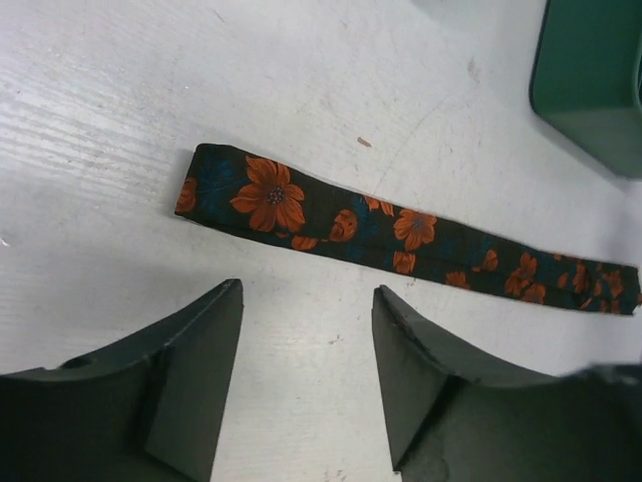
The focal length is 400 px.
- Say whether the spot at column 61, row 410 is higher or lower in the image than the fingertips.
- Lower.
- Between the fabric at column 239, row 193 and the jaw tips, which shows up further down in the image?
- The jaw tips.
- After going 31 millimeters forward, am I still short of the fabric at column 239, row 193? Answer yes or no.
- Yes.
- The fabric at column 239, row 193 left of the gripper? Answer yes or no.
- Yes.
